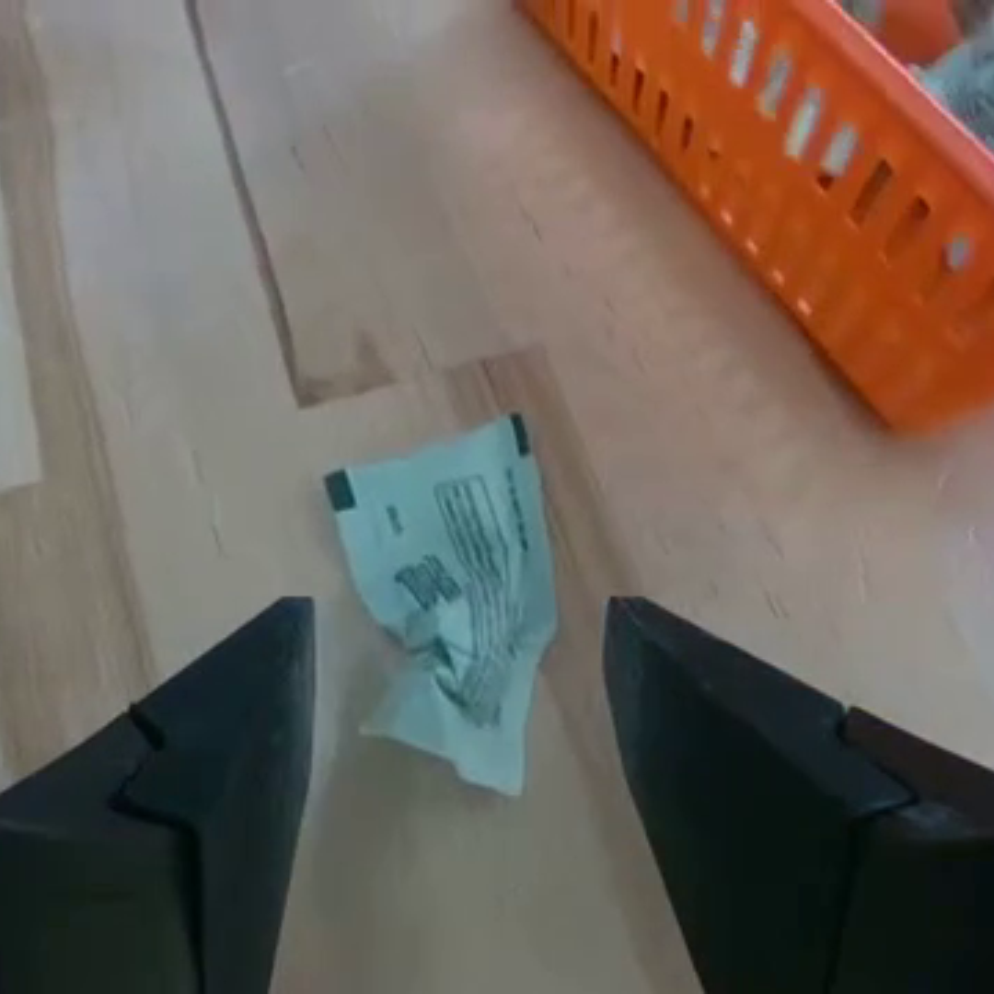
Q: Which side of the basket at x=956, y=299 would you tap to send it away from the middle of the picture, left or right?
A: left
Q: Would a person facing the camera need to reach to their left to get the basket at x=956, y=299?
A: yes
